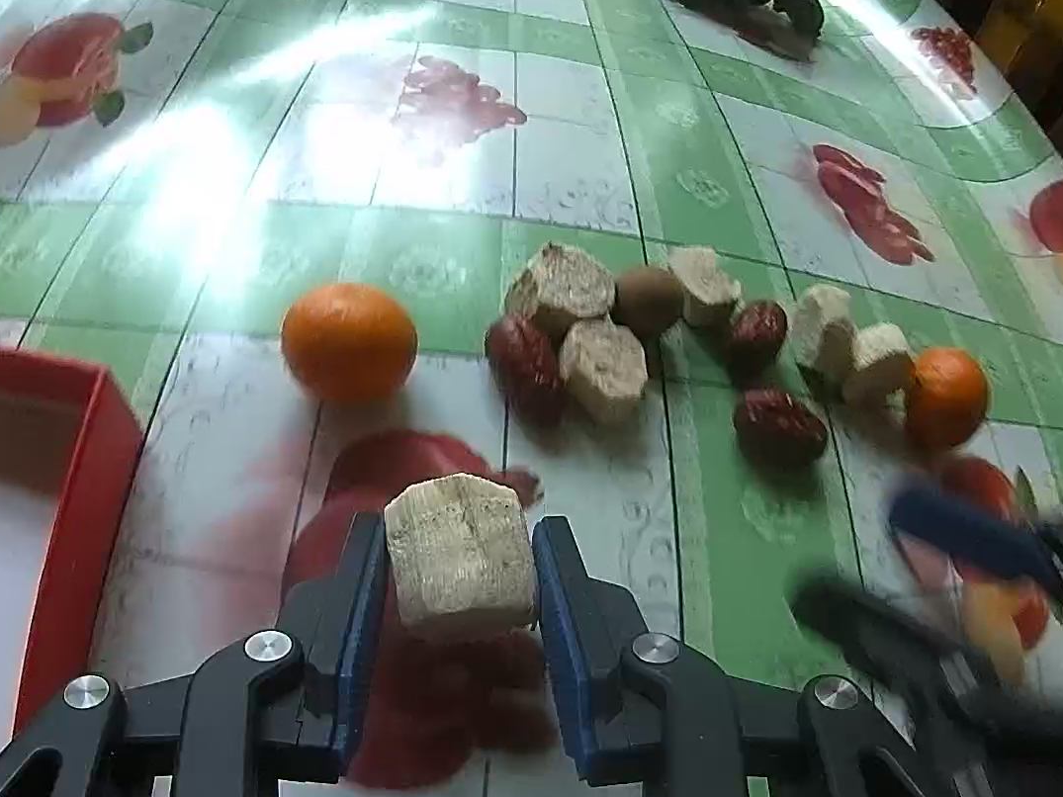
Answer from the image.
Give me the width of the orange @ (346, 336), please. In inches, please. 1.3 inches
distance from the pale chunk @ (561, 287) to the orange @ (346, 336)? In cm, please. 6.1 centimeters
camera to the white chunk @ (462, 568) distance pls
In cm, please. 10.3 centimeters
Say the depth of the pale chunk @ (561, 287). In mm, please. 165 millimeters
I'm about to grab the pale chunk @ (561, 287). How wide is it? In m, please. 0.025 meters
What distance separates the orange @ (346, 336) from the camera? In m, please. 0.141 meters
